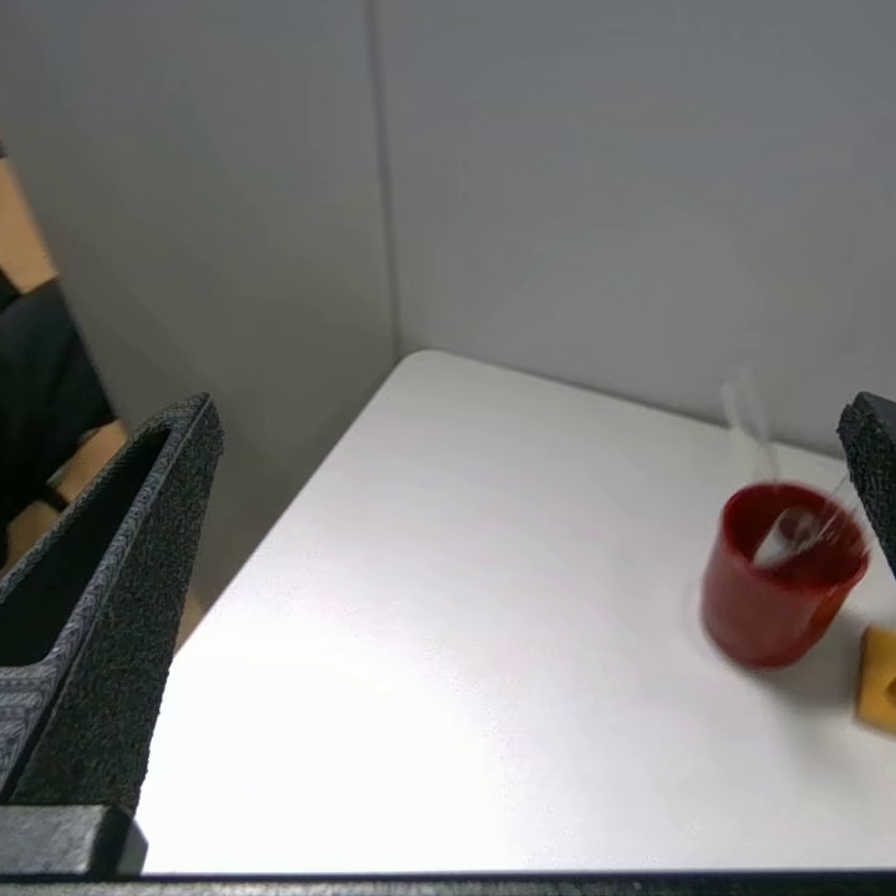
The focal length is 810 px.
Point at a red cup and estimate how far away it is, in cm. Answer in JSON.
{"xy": [770, 607], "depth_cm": 44.2}
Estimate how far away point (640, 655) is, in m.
0.506
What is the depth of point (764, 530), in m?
0.491
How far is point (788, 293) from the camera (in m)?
0.552
